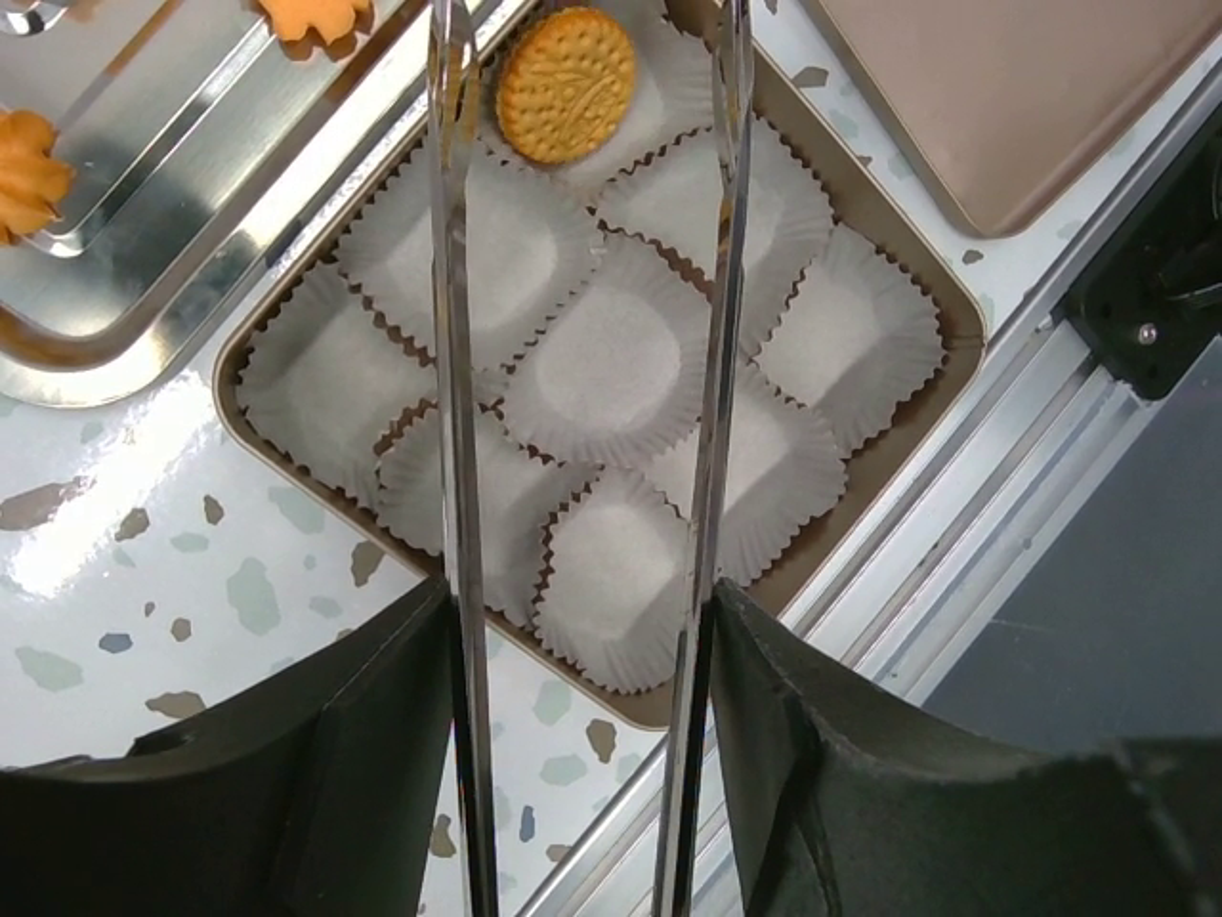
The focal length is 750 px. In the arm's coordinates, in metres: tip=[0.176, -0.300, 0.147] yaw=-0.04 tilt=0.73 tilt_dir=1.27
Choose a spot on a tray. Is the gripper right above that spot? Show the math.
Tray: pixel (863, 205)
Going straight down, the gripper lands at: (522, 490)
Gap right in the picture ≈ 0.113 m
Gap up in the picture ≈ 0.097 m
Picture right, in the arm's axes = (cos(yaw), sin(yaw)) = (cos(-0.04), sin(-0.04)) = (0.999, -0.040)
Picture up, in the arm's axes = (-sin(yaw), cos(yaw)) = (0.040, 0.999)
Move = gap right · picture right + gap up · picture up = 0.113 · (0.999, -0.040) + 0.097 · (0.040, 0.999) = (0.117, 0.092) m
Goal = tip + move = (0.176, -0.300) + (0.117, 0.092) = (0.293, -0.208) m
Distance to move = √(0.117² + 0.092²) = 0.149 m
Lined up (within 0.02 m)? 0.149 ≥ 0.02, so no
